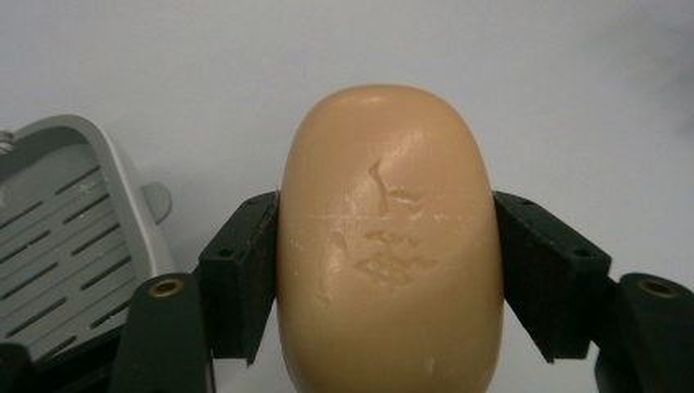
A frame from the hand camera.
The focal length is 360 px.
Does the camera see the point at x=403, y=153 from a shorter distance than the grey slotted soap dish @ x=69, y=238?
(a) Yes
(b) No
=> a
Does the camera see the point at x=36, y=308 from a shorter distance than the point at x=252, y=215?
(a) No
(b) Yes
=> a
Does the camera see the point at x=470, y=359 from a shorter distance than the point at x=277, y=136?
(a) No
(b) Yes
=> b
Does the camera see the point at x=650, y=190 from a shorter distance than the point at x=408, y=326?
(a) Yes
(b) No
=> b
